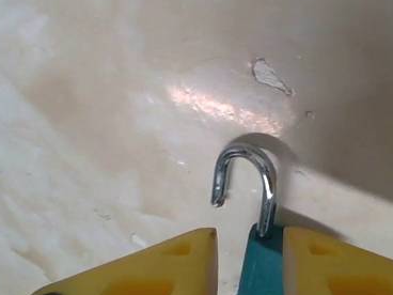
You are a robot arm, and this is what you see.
claw alignment to the padlock at pixel <262, 277>:
right 3 mm, then down 24 mm
the padlock at pixel <262, 277> depth along approach from the fingertips:
12 mm
